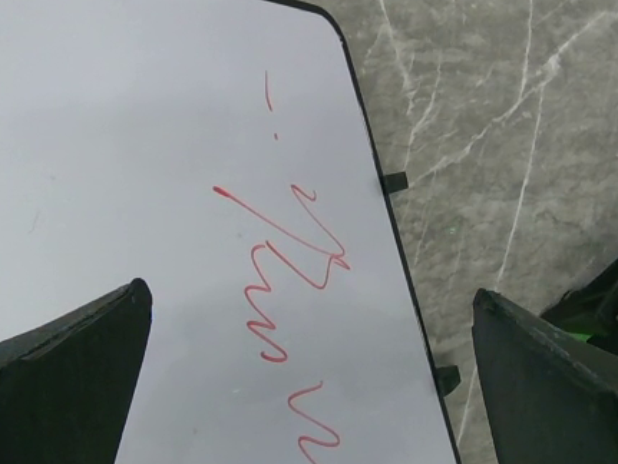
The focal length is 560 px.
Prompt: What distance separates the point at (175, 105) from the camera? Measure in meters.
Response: approximately 0.258 m

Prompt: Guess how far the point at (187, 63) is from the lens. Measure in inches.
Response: approximately 10.6 in

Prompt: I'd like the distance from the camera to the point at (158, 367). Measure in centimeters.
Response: approximately 22.4 cm

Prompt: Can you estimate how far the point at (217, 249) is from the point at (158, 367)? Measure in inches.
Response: approximately 2.4 in

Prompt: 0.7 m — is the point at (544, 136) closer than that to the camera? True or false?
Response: true

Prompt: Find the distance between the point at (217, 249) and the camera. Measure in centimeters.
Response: approximately 26.0 cm

